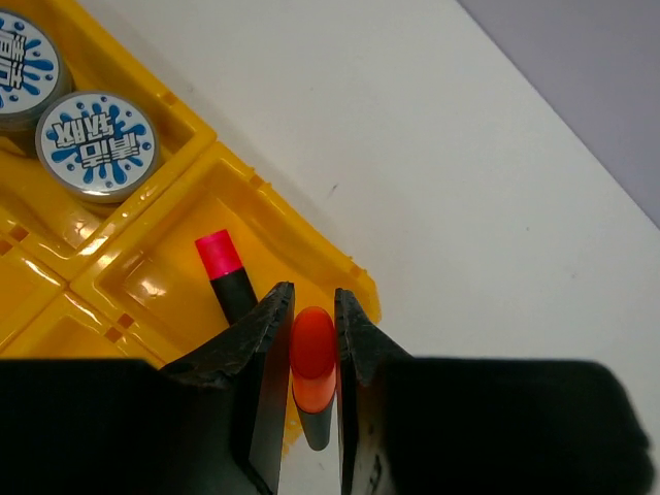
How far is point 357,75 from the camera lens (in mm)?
380

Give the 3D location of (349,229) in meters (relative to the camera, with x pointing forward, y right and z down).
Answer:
(0.360, 0.017, -0.019)

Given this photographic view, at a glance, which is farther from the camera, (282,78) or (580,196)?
(580,196)

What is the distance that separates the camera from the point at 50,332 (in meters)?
0.21

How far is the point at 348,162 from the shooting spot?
0.37m

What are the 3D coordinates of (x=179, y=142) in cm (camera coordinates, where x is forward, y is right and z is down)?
(25.5, -9.5, -6.8)

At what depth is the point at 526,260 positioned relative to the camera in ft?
1.41

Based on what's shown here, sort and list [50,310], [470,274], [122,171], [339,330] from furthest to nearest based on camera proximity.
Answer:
[470,274], [122,171], [50,310], [339,330]

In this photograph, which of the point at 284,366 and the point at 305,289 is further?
the point at 305,289

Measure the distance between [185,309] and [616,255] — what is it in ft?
1.59

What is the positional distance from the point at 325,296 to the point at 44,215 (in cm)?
21.1

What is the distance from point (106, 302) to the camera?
218mm

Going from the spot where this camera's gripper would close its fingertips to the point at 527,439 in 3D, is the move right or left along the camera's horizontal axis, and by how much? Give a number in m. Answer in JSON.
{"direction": "right", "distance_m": 0.021}

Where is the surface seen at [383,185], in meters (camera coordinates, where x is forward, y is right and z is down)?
(0.377, 0.049, -0.061)

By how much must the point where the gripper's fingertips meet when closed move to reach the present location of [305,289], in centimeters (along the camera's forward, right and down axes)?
(18.6, -1.4, 1.5)

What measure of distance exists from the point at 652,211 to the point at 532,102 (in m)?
0.21

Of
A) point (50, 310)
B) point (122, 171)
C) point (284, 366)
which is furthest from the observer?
point (122, 171)

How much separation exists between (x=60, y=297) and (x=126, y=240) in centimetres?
4.3

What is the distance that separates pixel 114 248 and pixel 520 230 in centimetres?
38.3

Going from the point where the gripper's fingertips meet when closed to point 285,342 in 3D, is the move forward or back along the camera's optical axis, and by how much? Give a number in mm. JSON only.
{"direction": "back", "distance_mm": 57}

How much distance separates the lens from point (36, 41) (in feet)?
0.74

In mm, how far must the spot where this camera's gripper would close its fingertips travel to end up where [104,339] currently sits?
138

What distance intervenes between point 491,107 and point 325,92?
0.625ft

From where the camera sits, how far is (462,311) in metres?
0.39

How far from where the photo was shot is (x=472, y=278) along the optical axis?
0.40m

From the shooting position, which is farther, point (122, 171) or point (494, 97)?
point (494, 97)

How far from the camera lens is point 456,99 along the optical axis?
418 mm
